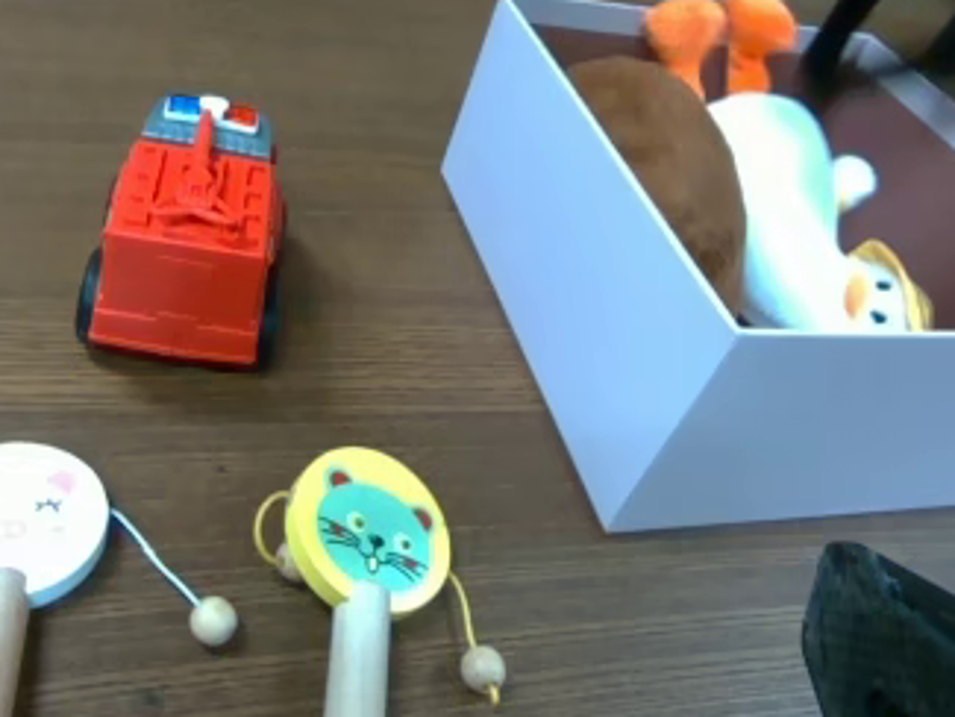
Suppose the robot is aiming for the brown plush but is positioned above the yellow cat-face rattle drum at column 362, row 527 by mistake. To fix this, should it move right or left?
Right
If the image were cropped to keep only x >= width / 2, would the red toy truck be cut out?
Yes
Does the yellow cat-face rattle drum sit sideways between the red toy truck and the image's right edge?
Yes
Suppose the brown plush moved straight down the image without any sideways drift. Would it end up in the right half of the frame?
Yes
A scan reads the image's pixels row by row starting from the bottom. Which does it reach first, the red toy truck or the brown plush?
The red toy truck
